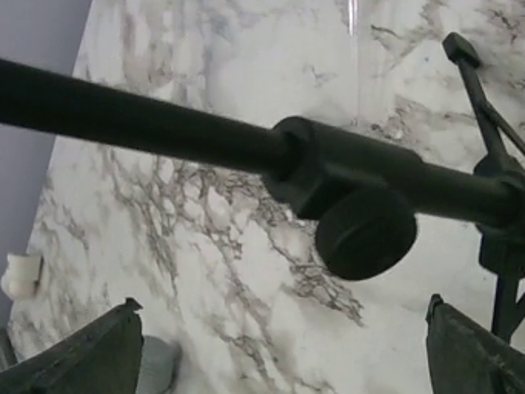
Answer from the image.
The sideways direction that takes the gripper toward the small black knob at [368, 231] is right.
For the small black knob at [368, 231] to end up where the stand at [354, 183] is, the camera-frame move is 0.1 inches to the left, 0.4 inches up and 0.3 inches forward.
